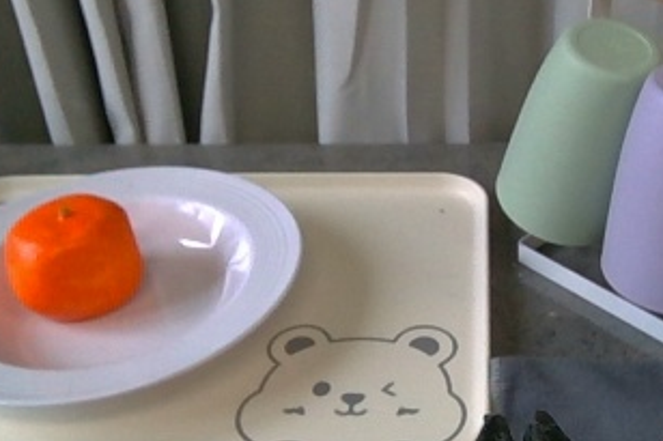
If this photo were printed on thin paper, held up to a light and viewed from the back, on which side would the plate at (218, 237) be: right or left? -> Right
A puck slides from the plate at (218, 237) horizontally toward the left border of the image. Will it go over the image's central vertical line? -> No
